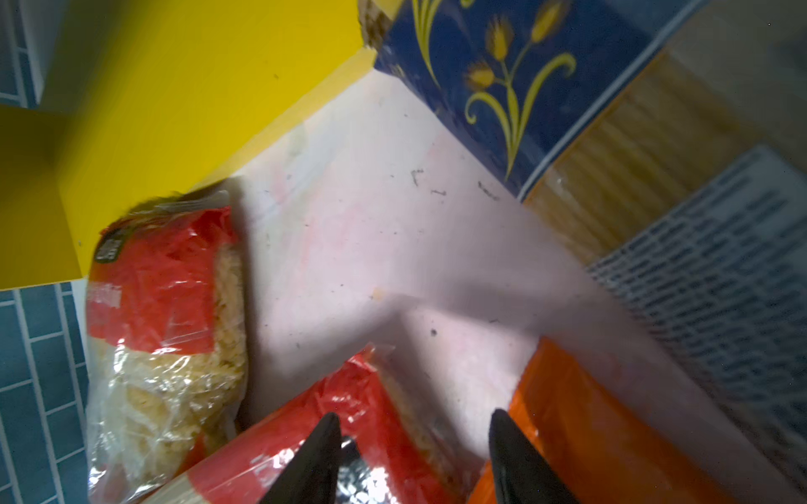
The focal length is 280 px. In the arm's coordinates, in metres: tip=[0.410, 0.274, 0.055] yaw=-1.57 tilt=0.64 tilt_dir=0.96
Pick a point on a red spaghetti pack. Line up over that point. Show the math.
Red spaghetti pack: at (396, 466)
Where the gripper would land: (451, 375)
Error right in the image ≈ -0.013 m
Error up in the image ≈ -0.027 m
Image right, in the arm's axes = (cos(yaw), sin(yaw)) = (cos(-1.57), sin(-1.57)) = (0.001, -1.000)
Image up, in the arm's axes = (-sin(yaw), cos(yaw)) = (1.000, 0.001)
Move = error right × image right + error up × image up = -0.013 × (0.001, -1.000) + (-0.027) × (1.000, 0.001) = (-0.027, 0.013) m
New position = tip + move = (0.410, 0.274) + (-0.027, 0.013) = (0.383, 0.287) m
Length of the move = √((-0.027)² + 0.013²) = 0.030 m
Lined up already (within 0.02 m)? 0.030 ≥ 0.02, so no
